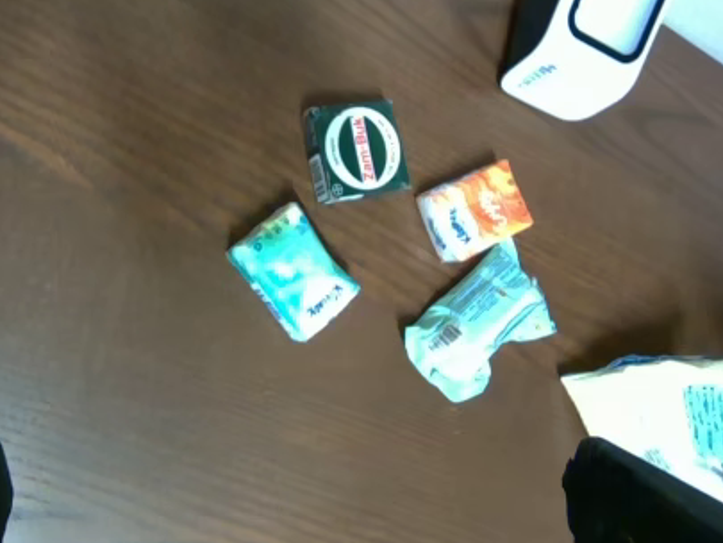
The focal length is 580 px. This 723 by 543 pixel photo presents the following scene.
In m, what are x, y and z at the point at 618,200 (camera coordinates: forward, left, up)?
(0.540, -0.222, 0.062)

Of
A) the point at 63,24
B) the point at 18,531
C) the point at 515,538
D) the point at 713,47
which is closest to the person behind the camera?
the point at 18,531

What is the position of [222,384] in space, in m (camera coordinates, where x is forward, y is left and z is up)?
(0.361, 0.089, -0.072)

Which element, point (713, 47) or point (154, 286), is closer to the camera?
point (154, 286)

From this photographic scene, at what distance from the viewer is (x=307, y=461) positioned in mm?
384

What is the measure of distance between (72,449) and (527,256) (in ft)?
1.19

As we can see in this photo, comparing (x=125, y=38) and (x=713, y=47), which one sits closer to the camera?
(x=125, y=38)

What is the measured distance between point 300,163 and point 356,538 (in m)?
0.26

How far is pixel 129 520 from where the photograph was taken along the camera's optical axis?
1.076 feet

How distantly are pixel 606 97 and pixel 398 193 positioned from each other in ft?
0.59

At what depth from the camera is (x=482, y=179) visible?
43.3cm

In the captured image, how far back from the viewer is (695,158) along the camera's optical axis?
0.59 meters

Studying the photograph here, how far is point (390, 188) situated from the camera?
40.1cm

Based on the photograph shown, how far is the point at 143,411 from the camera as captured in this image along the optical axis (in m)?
0.34

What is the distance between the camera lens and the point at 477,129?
47.2 centimetres

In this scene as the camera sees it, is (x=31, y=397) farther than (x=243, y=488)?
No

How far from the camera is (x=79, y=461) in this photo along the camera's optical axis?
31.7cm

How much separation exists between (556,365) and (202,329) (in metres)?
0.29

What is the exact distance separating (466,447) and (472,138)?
0.24m

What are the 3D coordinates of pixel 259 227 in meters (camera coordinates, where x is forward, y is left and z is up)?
(0.354, 0.064, 0.027)

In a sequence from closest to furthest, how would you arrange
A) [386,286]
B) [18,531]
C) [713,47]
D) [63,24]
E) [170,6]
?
[18,531]
[63,24]
[170,6]
[386,286]
[713,47]

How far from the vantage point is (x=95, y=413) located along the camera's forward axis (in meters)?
0.32

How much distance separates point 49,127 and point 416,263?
0.26 m
